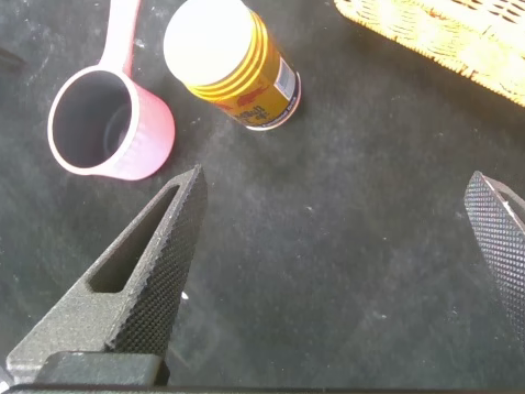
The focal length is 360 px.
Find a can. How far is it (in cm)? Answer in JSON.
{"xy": [225, 59], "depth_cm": 20.8}
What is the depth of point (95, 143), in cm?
32.4
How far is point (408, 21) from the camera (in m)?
0.234
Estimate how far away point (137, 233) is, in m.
0.095
